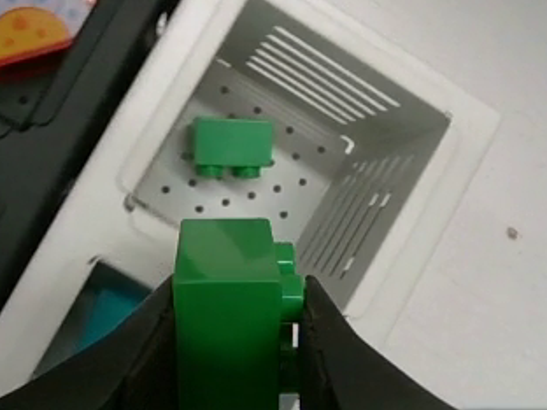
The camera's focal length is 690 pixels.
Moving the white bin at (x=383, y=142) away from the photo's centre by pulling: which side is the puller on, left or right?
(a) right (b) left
a
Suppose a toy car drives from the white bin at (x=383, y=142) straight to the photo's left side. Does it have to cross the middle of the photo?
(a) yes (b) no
a
